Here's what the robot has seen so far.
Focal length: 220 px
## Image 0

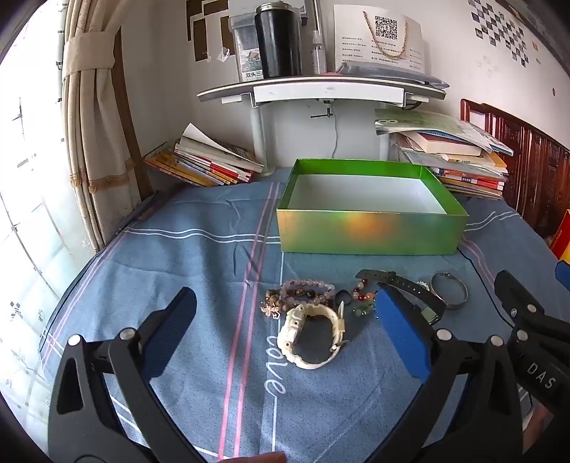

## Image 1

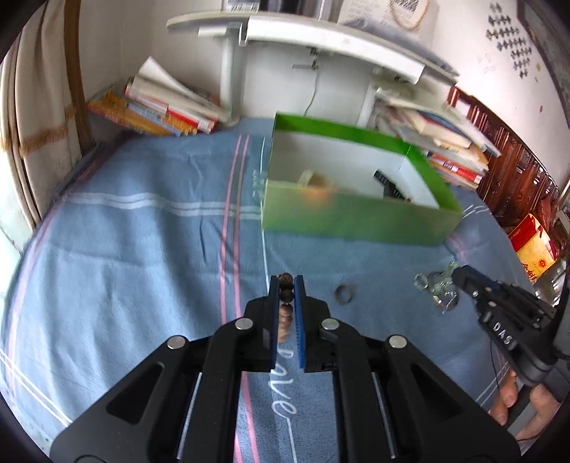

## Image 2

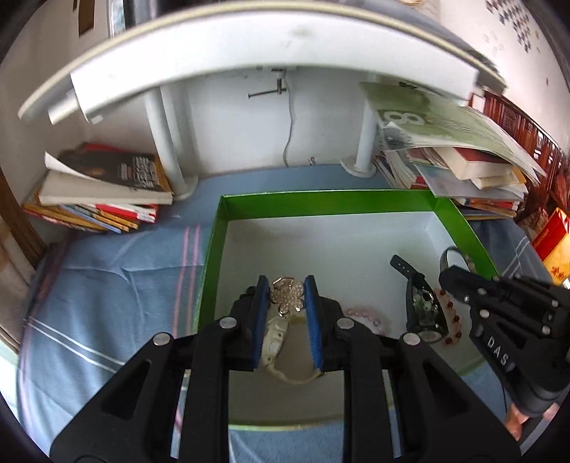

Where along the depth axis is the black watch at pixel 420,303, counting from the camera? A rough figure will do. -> 18 cm
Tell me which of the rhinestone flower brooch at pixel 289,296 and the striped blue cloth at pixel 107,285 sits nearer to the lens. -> The rhinestone flower brooch
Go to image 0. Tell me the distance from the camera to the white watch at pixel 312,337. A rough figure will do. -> 21 cm
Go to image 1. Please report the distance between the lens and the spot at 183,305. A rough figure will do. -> 18 cm
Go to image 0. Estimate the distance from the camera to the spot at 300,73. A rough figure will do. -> 33 cm
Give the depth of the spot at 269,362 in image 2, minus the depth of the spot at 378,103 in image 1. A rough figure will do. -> -30 cm
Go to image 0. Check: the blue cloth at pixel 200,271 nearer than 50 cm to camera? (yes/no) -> Yes
